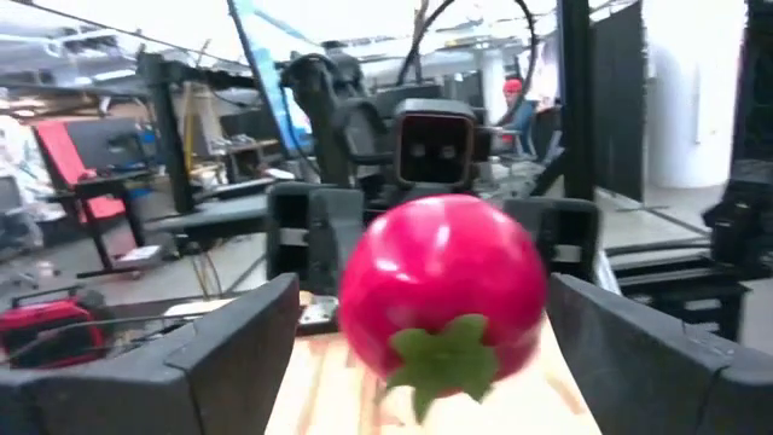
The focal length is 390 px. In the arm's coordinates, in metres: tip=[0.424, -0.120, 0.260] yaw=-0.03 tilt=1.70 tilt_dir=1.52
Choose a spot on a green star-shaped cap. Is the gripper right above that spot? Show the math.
Green star-shaped cap: pixel (449, 363)
Spot straight below the gripper: (426, 289)
Gap right in the image ≈ 0.004 m
Gap up in the image ≈ -0.005 m
Image right, in the arm's axes = (cos(yaw), sin(yaw)) = (cos(-0.03), sin(-0.03)) = (1.000, -0.030)
Image up, in the arm's axes = (-sin(yaw), cos(yaw)) = (0.030, 1.000)
Move = gap right * image right + gap up * image up = 0.004 * (1.000, -0.030) + (-0.005) * (0.030, 1.000) = (0.004, -0.005) m
Goal = tip + move = (0.424, -0.120) + (0.004, -0.005) = (0.428, -0.125) m
Distance to move = sqrt(0.004^2 + (-0.005)^2) = 0.006 m
Lined up (within 0.02 m)? 0.006 < 0.02, so yes
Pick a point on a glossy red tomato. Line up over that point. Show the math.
Glossy red tomato: pixel (443, 265)
Spot straight below the gripper: (426, 289)
Gap right in the image ≈ 0.006 m
Gap up in the image ≈ -0.001 m
Image right, in the arm's axes = (cos(yaw), sin(yaw)) = (cos(-0.03), sin(-0.03)) = (1.000, -0.030)
Image up, in the arm's axes = (-sin(yaw), cos(yaw)) = (0.030, 1.000)
Move = gap right * image right + gap up * image up = 0.006 * (1.000, -0.030) + (-0.001) * (0.030, 1.000) = (0.006, -0.001) m
Goal = tip + move = (0.424, -0.120) + (0.006, -0.001) = (0.430, -0.121) m
Distance to move = sqrt(0.006^2 + (-0.001)^2) = 0.006 m
Lined up to begin with (within 0.02 m)? 0.006 < 0.02, so yes
